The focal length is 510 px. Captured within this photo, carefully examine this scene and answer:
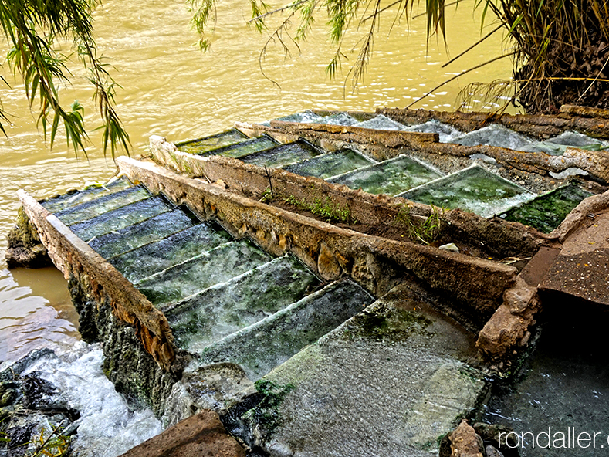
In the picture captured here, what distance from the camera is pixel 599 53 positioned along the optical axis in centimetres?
548

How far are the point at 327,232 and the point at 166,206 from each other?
8.67 ft

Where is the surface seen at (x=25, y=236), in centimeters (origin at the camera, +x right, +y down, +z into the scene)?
(-326, 9, 581)

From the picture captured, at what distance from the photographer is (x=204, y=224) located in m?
4.67

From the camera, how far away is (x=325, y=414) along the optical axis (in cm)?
213

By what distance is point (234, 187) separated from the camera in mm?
5026

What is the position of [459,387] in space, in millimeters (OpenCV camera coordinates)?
(659, 675, 2198)

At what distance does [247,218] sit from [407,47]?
9.96 m

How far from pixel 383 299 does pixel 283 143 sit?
153 inches

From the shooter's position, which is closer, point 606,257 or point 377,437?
point 377,437

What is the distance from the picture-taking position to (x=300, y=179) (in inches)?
164

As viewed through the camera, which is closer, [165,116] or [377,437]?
[377,437]

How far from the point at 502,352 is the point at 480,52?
11632 millimetres

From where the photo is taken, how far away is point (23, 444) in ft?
9.35

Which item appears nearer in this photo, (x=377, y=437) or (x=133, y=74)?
(x=377, y=437)

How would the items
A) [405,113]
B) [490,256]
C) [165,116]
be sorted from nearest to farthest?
[490,256]
[405,113]
[165,116]

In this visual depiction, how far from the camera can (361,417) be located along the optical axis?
2100 mm

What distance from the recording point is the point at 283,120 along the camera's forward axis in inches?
281

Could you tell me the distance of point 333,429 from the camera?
206 cm

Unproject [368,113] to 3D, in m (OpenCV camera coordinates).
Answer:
(0.87, -1.56, 6.99)

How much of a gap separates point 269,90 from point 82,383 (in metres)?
8.42

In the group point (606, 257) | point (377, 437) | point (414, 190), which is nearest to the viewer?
point (377, 437)

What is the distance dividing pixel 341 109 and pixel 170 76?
4.47 metres
